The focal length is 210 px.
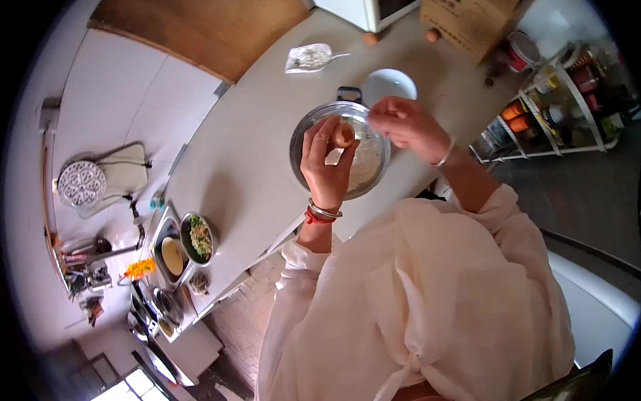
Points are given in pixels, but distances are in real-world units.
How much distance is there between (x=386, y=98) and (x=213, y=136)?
74.8 centimetres

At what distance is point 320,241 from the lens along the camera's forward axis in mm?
359

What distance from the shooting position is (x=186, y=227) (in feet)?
2.569

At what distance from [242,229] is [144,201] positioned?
0.606 m

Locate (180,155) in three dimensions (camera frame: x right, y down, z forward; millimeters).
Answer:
(-662, -212, 832)

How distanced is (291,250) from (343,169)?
17.1cm

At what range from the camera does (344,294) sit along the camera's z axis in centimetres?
22.0

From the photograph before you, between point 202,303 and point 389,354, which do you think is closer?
point 389,354

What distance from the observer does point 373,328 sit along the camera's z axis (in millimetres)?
175

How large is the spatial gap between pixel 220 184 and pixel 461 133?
2.937 ft

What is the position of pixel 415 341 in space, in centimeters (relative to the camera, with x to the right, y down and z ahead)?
(7.2, 10.9, 12.5)

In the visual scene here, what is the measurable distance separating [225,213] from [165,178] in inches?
16.68

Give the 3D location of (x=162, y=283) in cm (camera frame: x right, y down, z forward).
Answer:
(-102.3, 52.1, 100.0)

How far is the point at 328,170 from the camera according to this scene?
11.93 inches

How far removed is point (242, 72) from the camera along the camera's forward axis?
0.679 meters

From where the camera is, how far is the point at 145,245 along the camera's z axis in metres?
1.081

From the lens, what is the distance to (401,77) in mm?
476

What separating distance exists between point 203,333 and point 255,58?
255.0 centimetres

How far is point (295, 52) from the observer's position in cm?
61.8
